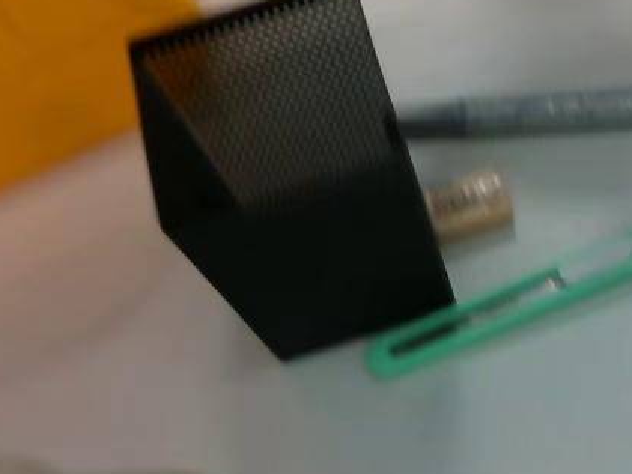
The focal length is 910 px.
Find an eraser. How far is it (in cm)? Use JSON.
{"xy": [467, 202], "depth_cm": 36.4}
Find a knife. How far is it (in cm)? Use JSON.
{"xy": [531, 300], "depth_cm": 35.4}
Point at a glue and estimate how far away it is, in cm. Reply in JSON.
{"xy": [560, 112], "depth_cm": 38.3}
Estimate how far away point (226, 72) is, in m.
0.303
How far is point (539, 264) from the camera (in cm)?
36.1
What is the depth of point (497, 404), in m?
0.340
